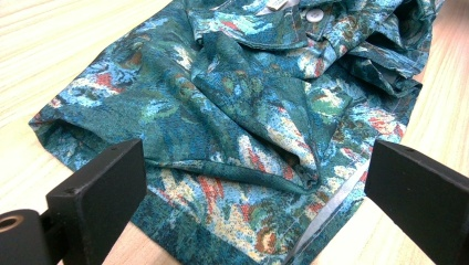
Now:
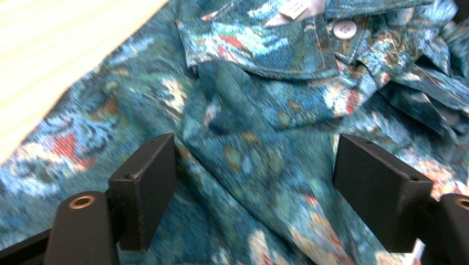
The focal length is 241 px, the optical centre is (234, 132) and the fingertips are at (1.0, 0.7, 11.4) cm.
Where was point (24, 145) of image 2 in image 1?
[76, 79]
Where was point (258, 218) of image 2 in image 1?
[244, 127]
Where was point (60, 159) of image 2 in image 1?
[100, 87]
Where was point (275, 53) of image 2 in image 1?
[262, 33]
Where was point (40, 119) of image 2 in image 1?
[86, 67]
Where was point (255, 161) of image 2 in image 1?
[243, 88]
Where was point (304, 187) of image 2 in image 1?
[276, 101]
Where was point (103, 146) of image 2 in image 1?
[129, 82]
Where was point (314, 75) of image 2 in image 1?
[290, 46]
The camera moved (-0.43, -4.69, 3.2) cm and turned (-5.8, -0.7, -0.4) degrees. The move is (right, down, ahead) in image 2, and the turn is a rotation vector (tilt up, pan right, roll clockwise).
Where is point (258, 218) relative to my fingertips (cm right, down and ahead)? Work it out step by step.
Same point in image 1: (244, 127)
Lens distortion: small
With the camera's turn undone = (244, 127) rotated by (5.8, 0.7, 0.4) degrees = (247, 103)
Disparity in y = 103 − 218 = -115 px
Pixels from centre = 103 − 132 = -29 px
Depth = (focal length × move down − pixels from centre × move ahead) / disparity = (241 × (-4.69) − (-29) × 3.2) / (-115) = (-1130.29 − (-92.8)) / (-115) = -1037.49 / (-115) = 9.0 cm
Right of the camera = (x − centre x) × depth / focal length = (258 − 234) × 9.0 / 241 = 0.9 cm
Down from the camera = (y − centre y) × depth / focal length = (218 − 132) × 9.0 / 241 = 3.2 cm
From the fingertips = (right, down, depth) − fingertips = (0.9, 3.2, 9.0) − (1.0, 0.7, 11.4) = (-0.1, 2.5, -2.4) cm
Between the fingers? maybe
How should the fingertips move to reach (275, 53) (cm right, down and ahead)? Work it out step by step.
Same point in image 1: (262, 33)
Lens distortion: small
With the camera's turn undone = (262, 33) rotated by (5.8, 0.7, 0.4) degrees = (267, 3)
Disparity in y = 3 − 53 = -50 px
Pixels from centre = 3 − 132 = -129 px
Depth = (focal length × move down − pixels from centre × move ahead) / disparity = (241 × (-4.69) − (-129) × 3.2) / (-50) = (-1130.29 − (-412.8)) / (-50) = -717.49 / (-50) = 14.3 cm
Right of the camera = (x − centre x) × depth / focal length = (275 − 234) × 14.3 / 241 = 2.4 cm
Down from the camera = (y − centre y) × depth / focal length = (53 − 132) × 14.3 / 241 = -4.7 cm
From the fingertips = (right, down, depth) − fingertips = (2.4, -4.7, 14.3) − (1.0, 0.7, 11.4) = (1.4, -5.4, 2.9) cm
Between the fingers? no
